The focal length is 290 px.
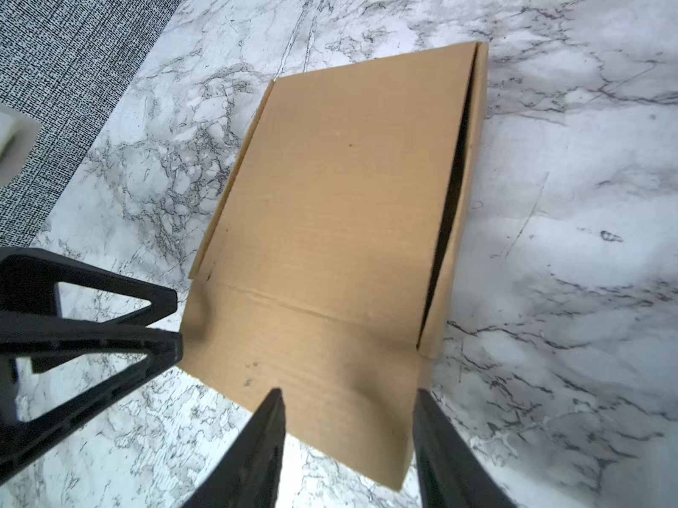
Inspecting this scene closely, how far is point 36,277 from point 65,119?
0.50 m

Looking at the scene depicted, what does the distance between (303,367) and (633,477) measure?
14.1 cm

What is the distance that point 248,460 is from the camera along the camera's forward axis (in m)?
0.07

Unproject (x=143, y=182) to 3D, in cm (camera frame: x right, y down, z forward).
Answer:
(-24.3, -8.4, 36.1)

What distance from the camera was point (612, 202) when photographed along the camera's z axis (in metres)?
0.14

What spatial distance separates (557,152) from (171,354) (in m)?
0.24

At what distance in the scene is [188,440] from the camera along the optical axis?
21.5cm

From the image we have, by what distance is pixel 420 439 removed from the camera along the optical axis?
86 millimetres

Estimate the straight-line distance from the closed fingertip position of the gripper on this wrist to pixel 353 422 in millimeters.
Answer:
27

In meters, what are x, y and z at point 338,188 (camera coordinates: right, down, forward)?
(0.000, -0.034, 0.155)

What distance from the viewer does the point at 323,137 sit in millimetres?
172

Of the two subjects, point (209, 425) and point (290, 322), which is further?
point (209, 425)

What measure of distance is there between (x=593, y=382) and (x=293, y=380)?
136mm

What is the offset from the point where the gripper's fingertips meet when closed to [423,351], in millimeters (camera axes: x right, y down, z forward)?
(31, -11, 18)

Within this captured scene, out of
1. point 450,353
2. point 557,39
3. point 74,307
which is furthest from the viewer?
point 74,307

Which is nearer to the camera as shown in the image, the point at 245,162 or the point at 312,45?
the point at 245,162

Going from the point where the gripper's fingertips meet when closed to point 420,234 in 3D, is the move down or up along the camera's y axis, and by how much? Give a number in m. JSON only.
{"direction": "up", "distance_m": 0.056}

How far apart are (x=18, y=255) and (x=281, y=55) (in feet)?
0.92

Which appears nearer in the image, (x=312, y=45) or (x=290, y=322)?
(x=290, y=322)

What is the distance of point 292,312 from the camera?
0.14 m

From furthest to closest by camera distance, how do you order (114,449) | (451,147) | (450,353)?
(114,449)
(450,353)
(451,147)

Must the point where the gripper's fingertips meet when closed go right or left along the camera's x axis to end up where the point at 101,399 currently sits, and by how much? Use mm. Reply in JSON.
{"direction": "left", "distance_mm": 111}

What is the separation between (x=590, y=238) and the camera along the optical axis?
141mm

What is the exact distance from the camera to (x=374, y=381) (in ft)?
0.39

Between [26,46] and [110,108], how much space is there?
117 millimetres

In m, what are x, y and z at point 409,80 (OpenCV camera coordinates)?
(0.040, -0.092, 0.156)

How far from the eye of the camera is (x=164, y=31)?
491mm
